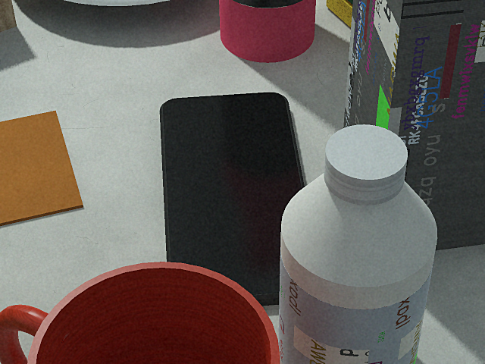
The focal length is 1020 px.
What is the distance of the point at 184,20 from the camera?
2.173 feet

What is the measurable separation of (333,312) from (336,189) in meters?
0.051

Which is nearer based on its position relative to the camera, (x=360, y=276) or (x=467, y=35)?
(x=360, y=276)

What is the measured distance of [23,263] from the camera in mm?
514

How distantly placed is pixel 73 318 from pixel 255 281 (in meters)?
0.134

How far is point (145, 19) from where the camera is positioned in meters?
0.664

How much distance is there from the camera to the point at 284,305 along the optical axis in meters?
0.420

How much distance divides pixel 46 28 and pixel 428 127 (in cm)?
30.0

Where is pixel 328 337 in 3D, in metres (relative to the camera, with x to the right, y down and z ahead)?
(0.034, 0.062, 0.406)

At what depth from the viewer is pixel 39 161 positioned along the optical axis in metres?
0.565

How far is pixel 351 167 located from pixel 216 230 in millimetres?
160

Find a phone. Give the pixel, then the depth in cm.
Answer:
(229,185), 54.0 cm

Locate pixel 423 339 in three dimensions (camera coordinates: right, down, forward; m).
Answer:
(0.085, 0.073, 0.477)

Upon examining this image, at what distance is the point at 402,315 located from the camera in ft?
1.312

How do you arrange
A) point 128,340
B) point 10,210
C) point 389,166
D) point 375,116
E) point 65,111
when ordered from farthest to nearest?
point 65,111 > point 10,210 > point 375,116 > point 128,340 > point 389,166

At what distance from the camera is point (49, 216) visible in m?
0.537

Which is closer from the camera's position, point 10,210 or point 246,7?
point 10,210

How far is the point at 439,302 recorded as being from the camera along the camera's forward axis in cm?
49.3
